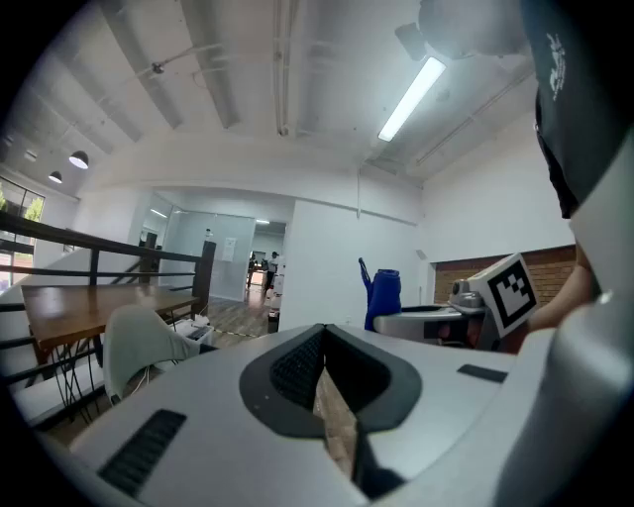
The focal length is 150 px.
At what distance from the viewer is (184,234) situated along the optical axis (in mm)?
3561

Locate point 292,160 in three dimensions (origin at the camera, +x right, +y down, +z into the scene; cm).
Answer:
(-45.4, -157.6, 231.1)

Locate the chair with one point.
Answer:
(138, 341)

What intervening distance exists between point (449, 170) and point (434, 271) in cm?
189.4

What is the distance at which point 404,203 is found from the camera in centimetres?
255.8

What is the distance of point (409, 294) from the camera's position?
2425mm

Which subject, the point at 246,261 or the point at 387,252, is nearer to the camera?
the point at 387,252

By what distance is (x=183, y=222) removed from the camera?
3593 mm

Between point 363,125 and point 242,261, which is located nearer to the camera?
point 363,125

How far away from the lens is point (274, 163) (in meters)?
2.255

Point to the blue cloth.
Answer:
[381,294]

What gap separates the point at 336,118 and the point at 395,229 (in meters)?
2.151

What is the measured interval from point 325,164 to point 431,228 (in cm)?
226.0

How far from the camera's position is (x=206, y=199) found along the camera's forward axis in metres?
3.718

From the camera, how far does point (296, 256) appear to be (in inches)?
85.99

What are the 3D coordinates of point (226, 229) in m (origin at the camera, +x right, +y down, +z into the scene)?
(-2.650, -0.672, 3.854)

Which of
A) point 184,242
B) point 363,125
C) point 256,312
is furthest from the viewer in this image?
point 184,242

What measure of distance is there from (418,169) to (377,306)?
341.6cm

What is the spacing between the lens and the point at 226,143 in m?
2.173
